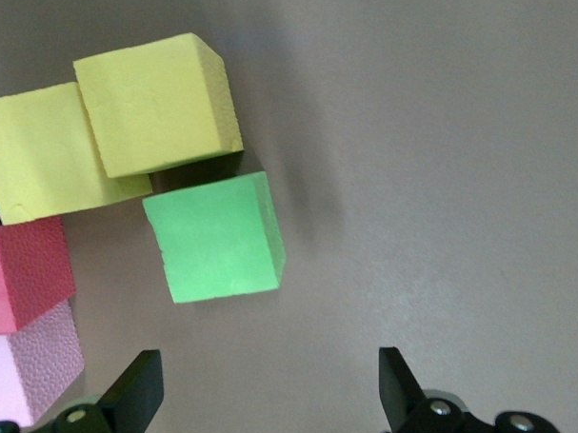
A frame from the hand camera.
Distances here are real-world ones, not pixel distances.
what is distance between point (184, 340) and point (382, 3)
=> The vector from point (184, 340) to point (382, 3) has a length of 26.2 centimetres.
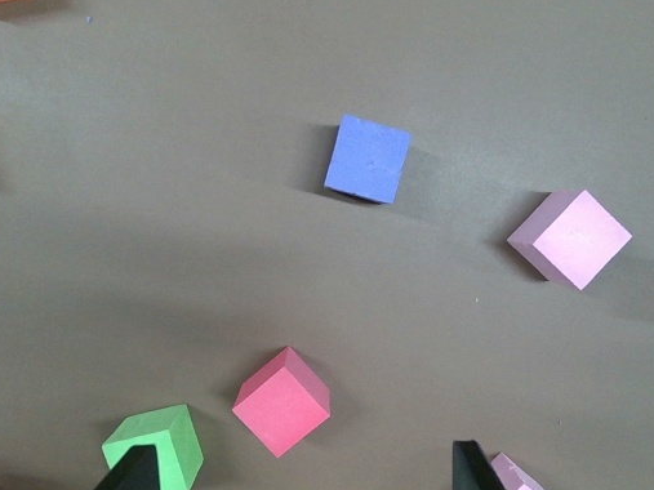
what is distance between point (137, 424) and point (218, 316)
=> The vector from point (137, 424) to point (218, 316) has a length of 12.1 centimetres.
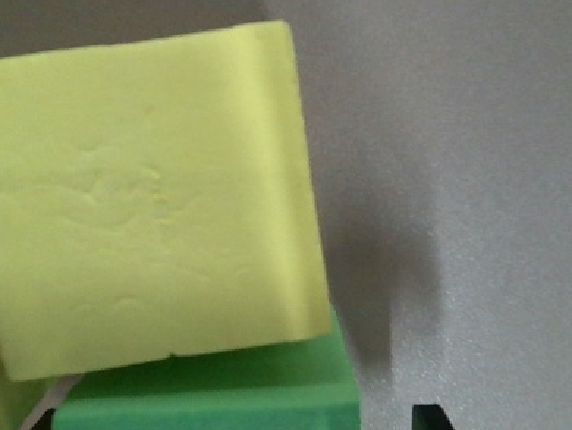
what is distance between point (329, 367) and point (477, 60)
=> The vector from point (329, 367) to point (477, 60) has a length of 9.4 centimetres.
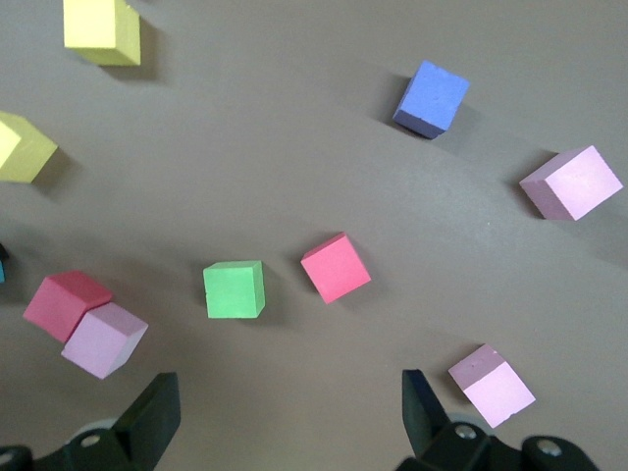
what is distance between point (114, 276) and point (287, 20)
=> The vector from point (114, 276) to point (287, 20) has a length of 40.5 centimetres.
